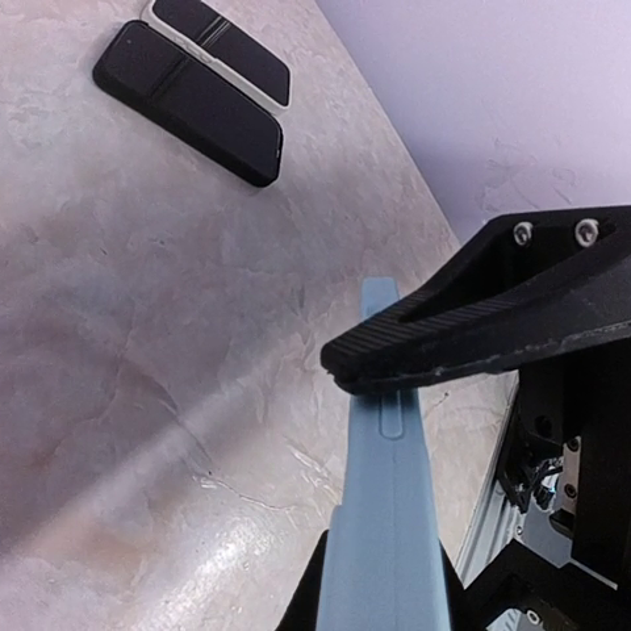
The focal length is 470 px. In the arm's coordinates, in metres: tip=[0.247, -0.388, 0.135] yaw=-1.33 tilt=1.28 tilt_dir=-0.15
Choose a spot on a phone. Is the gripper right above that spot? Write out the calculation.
Phone: pixel (151, 75)
Spot straight below the gripper: (138, 556)
Offset right in the picture ≈ -0.086 m (measured parallel to the ground, though from here the point appears right of the landing spot)
Offset up in the picture ≈ 0.255 m
Picture right, in the arm's axes = (cos(yaw), sin(yaw)) = (cos(-1.33), sin(-1.33)) = (0.238, -0.971)
Picture up, in the arm's axes = (-sin(yaw), cos(yaw)) = (0.971, 0.238)
Move = offset right × picture right + offset up × picture up = -0.086 × (0.238, -0.971) + 0.255 × (0.971, 0.238) = (0.227, 0.144) m
New position = tip + move = (0.247, -0.388) + (0.227, 0.144) = (0.474, -0.244) m
Length of the move = √(0.227² + 0.144²) = 0.269 m
Lined up (within 0.02 m)? 0.269 ≥ 0.02, so no
